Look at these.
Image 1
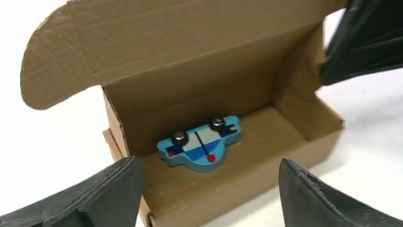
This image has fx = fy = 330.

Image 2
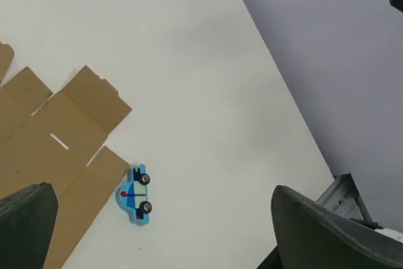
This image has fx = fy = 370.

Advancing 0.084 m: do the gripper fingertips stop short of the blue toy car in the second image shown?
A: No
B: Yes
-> B
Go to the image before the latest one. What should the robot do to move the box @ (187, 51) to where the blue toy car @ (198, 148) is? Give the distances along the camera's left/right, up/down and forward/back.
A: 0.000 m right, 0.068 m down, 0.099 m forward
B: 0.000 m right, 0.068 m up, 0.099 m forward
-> A
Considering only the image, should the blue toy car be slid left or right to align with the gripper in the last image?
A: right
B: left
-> A
